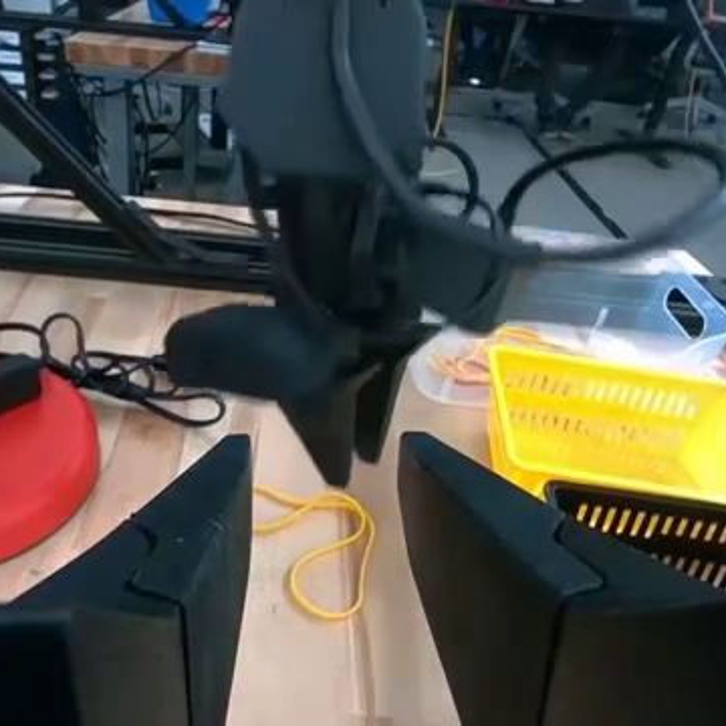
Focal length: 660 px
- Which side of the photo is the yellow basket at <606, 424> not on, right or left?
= left
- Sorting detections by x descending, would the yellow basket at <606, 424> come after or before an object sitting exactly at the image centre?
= before
